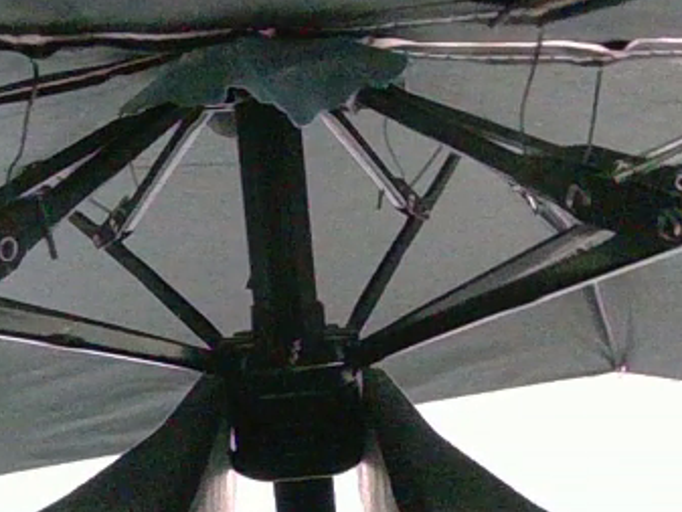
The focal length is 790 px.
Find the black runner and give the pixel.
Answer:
[296, 421]

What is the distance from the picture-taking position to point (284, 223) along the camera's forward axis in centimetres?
15.1

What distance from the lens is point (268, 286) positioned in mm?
148

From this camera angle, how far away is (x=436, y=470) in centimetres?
8.8

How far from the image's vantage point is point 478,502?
7.9cm

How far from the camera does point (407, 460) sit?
0.302 ft
